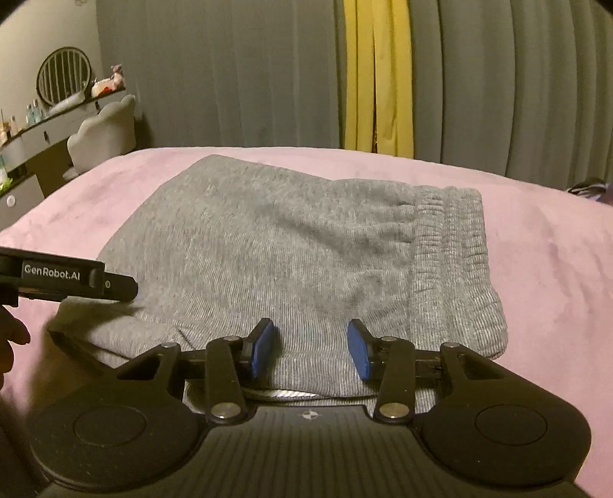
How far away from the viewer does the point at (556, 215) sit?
about 30.0 cm

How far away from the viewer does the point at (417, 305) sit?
about 14.2 cm

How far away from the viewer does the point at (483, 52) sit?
about 67.5 cm

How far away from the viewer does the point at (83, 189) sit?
about 48.1 cm

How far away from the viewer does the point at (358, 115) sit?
about 97.7 cm

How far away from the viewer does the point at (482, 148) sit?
about 90.2 cm

